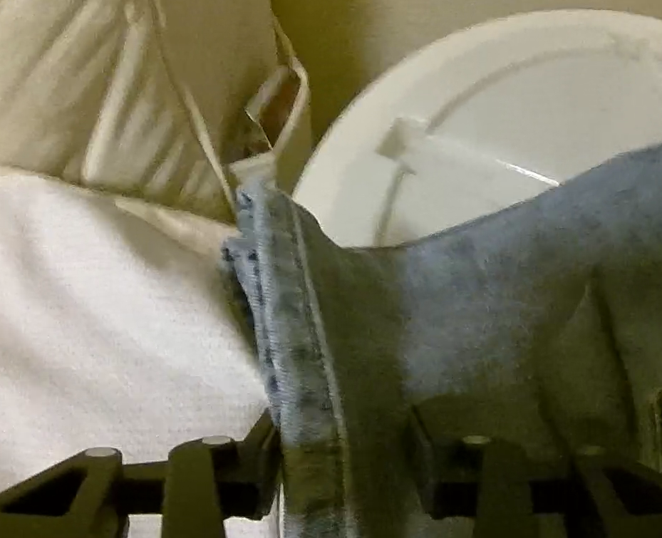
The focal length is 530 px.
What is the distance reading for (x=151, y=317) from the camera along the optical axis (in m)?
0.198

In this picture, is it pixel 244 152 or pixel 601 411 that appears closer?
pixel 601 411

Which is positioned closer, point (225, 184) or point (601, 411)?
point (601, 411)

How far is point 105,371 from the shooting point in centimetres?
18.6

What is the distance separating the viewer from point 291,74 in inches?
14.23

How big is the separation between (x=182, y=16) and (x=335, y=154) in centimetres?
11.7

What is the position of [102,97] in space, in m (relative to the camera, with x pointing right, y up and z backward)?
(-0.114, 0.087, -0.245)

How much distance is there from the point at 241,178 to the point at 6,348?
184 mm

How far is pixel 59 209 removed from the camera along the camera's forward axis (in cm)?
20.6

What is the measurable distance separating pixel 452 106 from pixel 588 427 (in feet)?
0.647

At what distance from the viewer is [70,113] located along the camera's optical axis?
235mm

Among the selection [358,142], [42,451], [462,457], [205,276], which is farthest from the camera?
[358,142]

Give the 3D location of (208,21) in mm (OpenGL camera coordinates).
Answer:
(-73, 147, -290)

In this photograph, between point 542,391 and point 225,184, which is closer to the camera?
point 542,391

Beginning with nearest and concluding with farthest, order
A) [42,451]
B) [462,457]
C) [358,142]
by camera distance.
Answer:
[462,457] → [42,451] → [358,142]

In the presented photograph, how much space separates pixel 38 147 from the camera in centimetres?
23.1

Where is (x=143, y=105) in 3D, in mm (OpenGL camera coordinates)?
(-99, 87, -264)

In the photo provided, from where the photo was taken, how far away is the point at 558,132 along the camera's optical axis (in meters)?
0.282

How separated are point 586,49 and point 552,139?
0.305 feet

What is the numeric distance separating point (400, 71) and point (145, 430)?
244 millimetres

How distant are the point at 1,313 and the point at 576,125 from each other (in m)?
0.306

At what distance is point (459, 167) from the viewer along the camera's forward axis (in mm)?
275

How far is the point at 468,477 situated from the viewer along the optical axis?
9.7 centimetres
